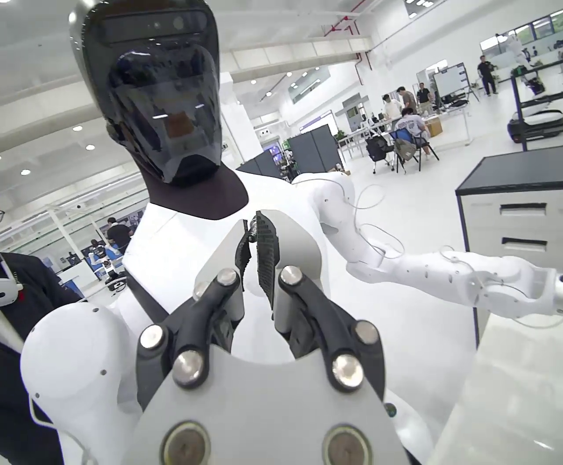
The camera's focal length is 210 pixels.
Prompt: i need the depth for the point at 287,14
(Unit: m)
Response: Estimated at 4.653 m.

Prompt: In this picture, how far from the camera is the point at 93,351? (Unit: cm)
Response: Approximately 23.2 cm.

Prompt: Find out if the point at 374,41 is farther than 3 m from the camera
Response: Yes.

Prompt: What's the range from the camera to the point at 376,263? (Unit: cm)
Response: Estimated at 51.9 cm.

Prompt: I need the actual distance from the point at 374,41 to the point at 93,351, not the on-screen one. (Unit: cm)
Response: It comes to 831.3 cm.

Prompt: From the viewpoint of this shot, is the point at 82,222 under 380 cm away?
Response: No.

